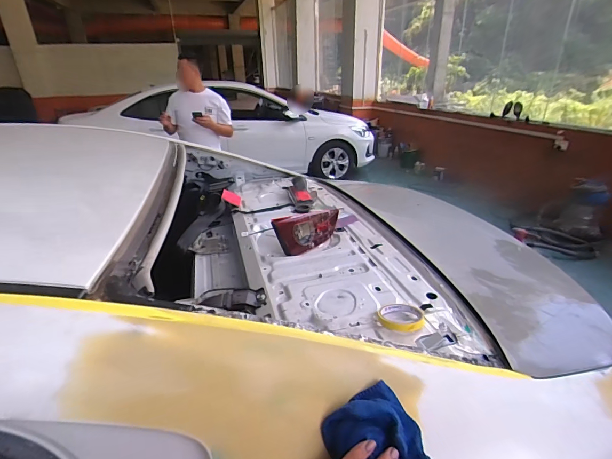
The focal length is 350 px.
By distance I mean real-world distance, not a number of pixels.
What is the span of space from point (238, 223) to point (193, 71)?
196.8 cm

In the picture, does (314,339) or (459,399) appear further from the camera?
(459,399)

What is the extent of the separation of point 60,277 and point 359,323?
19.57 inches

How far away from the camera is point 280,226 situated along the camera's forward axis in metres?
0.918

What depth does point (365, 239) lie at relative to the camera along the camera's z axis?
1.008 metres

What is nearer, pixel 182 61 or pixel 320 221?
pixel 320 221

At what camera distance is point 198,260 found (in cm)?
114.2

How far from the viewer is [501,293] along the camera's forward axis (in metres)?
0.772

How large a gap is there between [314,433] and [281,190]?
1052 mm

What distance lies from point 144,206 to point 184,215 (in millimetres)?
684

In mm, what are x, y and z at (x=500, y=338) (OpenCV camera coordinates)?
(349, 196, 624)

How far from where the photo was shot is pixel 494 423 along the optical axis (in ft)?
2.518

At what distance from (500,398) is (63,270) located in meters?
0.826

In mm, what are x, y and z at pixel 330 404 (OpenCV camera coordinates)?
(30, 222, 439)

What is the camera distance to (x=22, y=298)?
0.365 meters

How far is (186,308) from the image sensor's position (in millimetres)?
437

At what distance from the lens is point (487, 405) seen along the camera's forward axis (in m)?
0.758

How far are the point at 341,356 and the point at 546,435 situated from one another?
1.811 ft

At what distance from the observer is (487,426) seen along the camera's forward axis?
2.570 ft

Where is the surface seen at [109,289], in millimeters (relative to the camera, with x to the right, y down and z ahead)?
(-242, 73, 427)

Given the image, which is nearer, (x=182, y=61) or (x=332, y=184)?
(x=332, y=184)

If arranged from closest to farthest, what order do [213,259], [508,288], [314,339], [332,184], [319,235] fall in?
[314,339] → [508,288] → [319,235] → [213,259] → [332,184]

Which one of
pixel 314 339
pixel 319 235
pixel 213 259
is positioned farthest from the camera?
pixel 213 259
